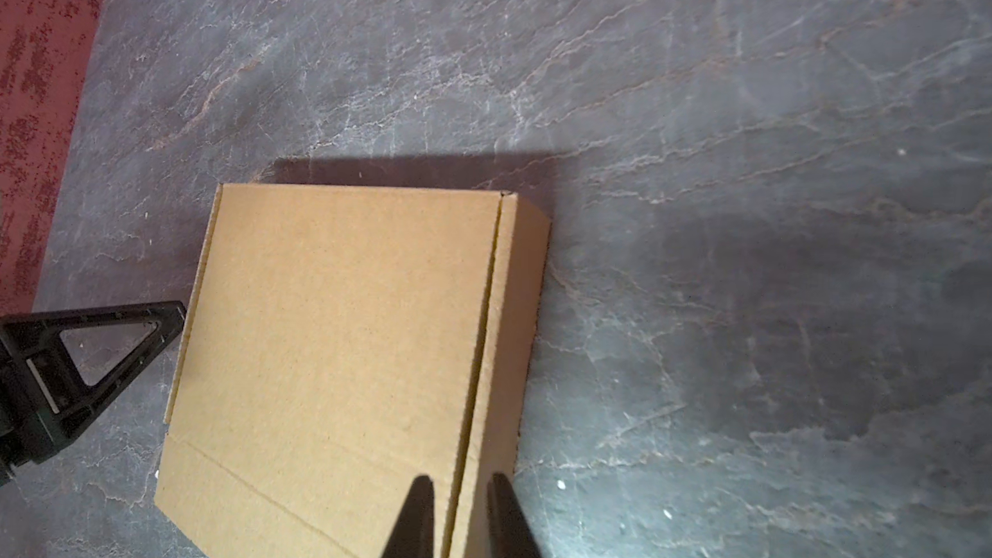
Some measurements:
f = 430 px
tcp to the box near (364, 316) along the approach axis, how far
Options: 66 millimetres | 93 millimetres | 47 millimetres
Answer: 93 millimetres
How far to the left or right of where the gripper is pointing is the box near (364, 316)?
Options: 36 millimetres left | 36 millimetres right
Answer: 36 millimetres left
